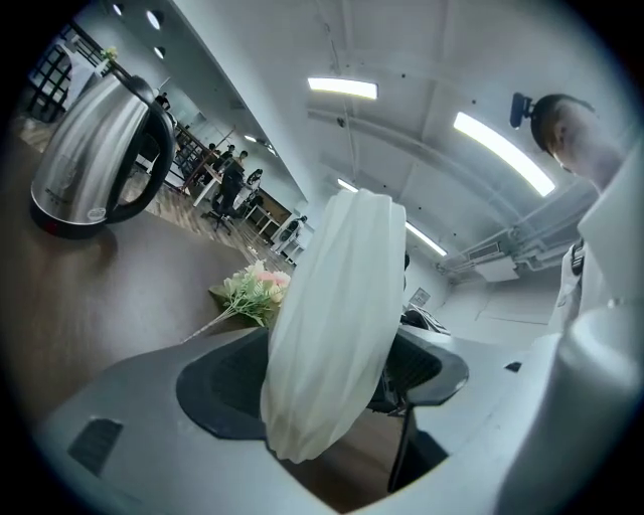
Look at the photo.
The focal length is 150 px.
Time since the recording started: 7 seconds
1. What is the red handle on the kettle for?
The kettle's handle is black, not red, and it is for lifting and pouring.
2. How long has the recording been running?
7 seconds.
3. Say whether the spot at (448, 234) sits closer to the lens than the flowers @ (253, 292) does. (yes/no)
no
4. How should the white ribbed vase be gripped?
Gently around its middle, keeping it steady.
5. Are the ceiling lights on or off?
The ceiling lights are on.
